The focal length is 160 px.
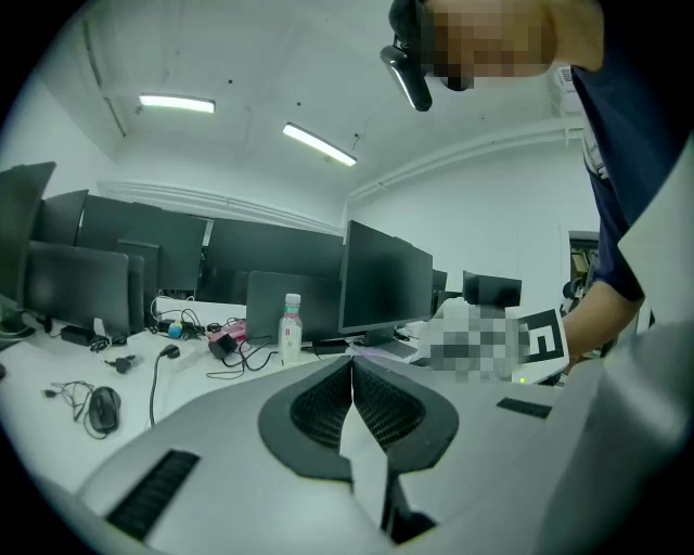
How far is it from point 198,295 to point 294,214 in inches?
109.10

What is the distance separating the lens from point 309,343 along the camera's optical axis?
56.0 cm

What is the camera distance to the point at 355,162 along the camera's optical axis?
2.316m

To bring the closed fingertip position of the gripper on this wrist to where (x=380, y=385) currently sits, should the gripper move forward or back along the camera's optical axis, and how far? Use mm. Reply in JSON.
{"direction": "back", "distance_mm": 35}

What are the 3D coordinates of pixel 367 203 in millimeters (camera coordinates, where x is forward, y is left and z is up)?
(3633, -459, 1711)

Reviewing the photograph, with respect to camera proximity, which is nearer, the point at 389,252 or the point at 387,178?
the point at 389,252

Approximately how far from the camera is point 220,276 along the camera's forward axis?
61.8cm

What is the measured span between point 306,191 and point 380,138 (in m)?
1.826

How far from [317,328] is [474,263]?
2165 mm

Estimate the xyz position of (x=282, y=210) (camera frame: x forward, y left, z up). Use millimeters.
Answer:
(2865, 1237, 1240)

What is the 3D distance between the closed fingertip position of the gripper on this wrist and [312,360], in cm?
42.3

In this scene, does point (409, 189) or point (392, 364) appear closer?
point (392, 364)

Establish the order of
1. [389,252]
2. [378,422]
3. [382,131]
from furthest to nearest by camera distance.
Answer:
1. [382,131]
2. [389,252]
3. [378,422]

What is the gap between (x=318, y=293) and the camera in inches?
22.40

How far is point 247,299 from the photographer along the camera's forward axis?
1.462 feet

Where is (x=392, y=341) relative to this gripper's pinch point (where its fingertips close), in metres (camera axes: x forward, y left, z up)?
(0.569, -0.188, -0.240)

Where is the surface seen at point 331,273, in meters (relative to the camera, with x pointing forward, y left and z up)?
(0.757, 0.076, 0.010)

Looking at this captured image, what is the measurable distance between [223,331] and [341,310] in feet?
1.441

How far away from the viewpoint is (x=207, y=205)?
226.1 cm

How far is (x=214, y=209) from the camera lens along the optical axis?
2.377m

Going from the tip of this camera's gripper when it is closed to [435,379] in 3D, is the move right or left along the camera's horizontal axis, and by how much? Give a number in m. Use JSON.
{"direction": "right", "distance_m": 0.034}

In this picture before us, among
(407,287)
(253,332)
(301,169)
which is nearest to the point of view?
(253,332)

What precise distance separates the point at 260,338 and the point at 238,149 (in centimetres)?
381.5

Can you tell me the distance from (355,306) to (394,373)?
383 millimetres

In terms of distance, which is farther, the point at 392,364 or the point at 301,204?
the point at 301,204

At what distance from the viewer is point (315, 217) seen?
11.217 ft

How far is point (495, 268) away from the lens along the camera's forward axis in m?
1.587
